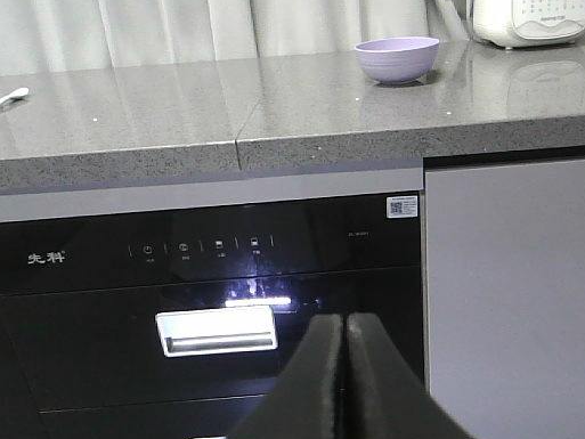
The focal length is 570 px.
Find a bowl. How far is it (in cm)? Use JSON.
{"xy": [396, 61], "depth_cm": 85.4}
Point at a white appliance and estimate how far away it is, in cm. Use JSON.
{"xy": [530, 3], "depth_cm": 103.5}
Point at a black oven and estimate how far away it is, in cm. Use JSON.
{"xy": [139, 330], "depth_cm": 82.6}
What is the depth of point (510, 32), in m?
1.072
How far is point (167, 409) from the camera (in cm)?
89.1
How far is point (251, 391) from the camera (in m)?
0.878
